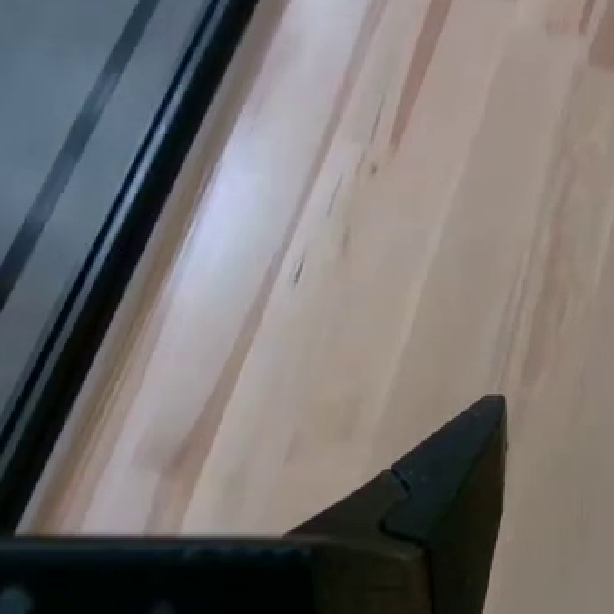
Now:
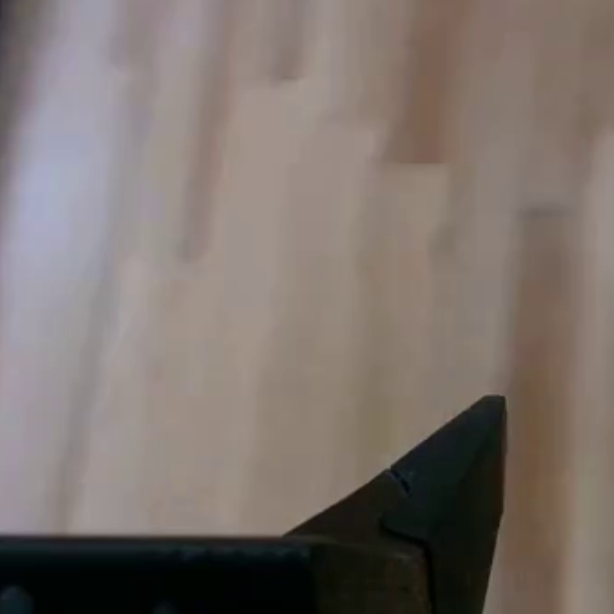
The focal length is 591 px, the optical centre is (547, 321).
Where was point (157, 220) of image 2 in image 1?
[368, 108]
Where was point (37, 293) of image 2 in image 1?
[255, 163]
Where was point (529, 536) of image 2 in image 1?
out of view
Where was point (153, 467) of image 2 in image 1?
[321, 329]
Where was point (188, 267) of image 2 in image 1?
[388, 150]
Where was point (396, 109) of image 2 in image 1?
[607, 21]
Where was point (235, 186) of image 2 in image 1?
[443, 82]
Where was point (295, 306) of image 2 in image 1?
[482, 191]
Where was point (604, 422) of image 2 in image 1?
out of view
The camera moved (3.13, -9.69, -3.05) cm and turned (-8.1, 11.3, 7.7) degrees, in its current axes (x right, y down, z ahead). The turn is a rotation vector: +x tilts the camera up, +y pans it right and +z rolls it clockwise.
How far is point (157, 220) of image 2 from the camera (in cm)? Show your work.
Same point in image 1: (368, 108)
Lens distortion: small
With the camera's turn undone = (368, 108) rotated by (8.1, -11.3, -7.7) degrees = (175, 21)
Shift in y = 21 - 220 = -199 px
Pixels from centre = 21 - 321 = -300 px
Depth = (focal length × move down - pixels from centre × move ahead) / shift = (591 × (-9.69) - (-300) × (-3.05)) / (-199) = (-5726.79 - 915) / (-199) = -6641.79 / (-199) = 33.4 cm
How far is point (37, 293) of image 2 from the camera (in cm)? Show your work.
Same point in image 1: (255, 163)
Lens distortion: too large to triangulate
Depth ≈ 32.7 cm
